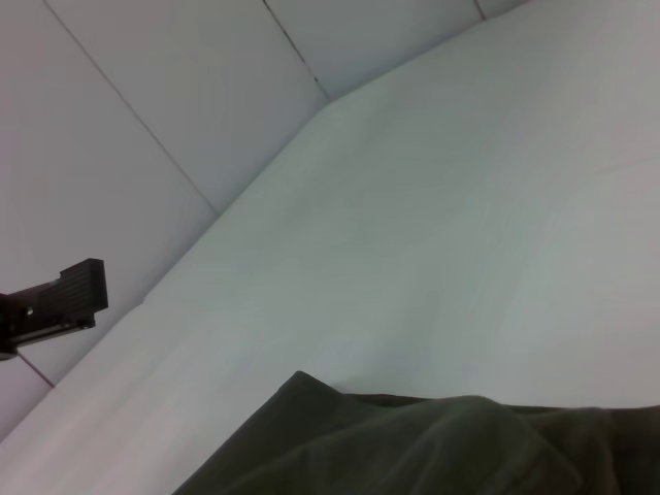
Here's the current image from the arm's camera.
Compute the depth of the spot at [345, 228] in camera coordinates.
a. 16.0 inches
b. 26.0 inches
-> b. 26.0 inches
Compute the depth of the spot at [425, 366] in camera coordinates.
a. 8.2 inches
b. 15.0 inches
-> b. 15.0 inches
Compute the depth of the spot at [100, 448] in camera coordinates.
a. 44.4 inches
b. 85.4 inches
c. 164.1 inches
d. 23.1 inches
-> d. 23.1 inches
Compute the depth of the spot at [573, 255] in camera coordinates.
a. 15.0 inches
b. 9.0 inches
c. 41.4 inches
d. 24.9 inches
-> a. 15.0 inches
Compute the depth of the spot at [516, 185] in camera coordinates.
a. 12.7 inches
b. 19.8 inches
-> b. 19.8 inches
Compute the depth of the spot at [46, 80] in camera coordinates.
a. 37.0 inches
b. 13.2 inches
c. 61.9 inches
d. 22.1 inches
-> a. 37.0 inches
